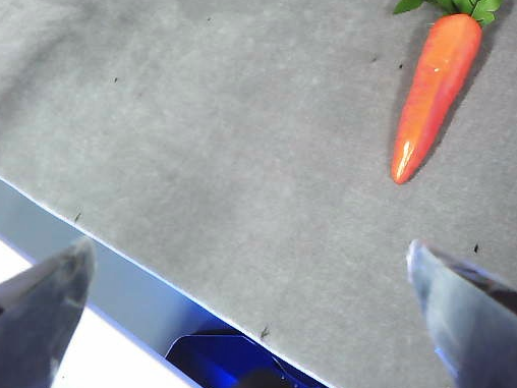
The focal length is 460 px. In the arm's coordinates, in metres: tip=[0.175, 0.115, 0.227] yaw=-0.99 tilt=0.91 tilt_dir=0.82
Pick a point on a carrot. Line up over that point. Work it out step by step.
Carrot: pixel (436, 95)
Spot straight below the gripper: (344, 350)
Error right in the image ~ 0.088 m
Error up in the image ~ 0.172 m
Image right, in the arm's axes = (cos(yaw), sin(yaw)) = (cos(-0.99), sin(-0.99)) = (0.549, -0.836)
Image up, in the arm's axes = (-sin(yaw), cos(yaw)) = (0.836, 0.549)
Move = error right * image right + error up * image up = 0.088 * (0.549, -0.836) + 0.172 * (0.836, 0.549) = (0.192, 0.021) m
Goal = tip + move = (0.175, 0.115) + (0.192, 0.021) = (0.367, 0.136) m
Length of the move = sqrt(0.192**2 + 0.021**2) = 0.193 m
Lined up before the move (within 0.02 m)? 0.193 >= 0.02, so no
